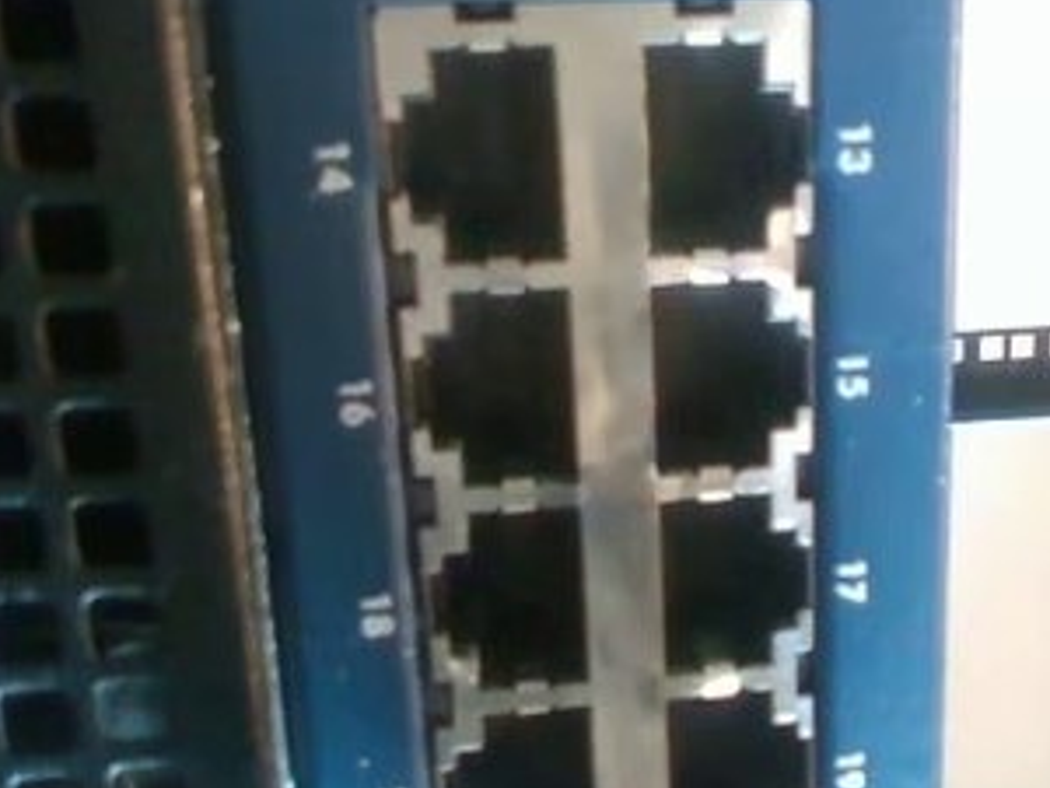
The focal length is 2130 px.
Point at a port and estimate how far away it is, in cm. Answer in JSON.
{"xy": [729, 362], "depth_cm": 13.5}
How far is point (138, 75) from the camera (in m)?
0.113
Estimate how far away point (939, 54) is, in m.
0.129
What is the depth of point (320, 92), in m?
0.123
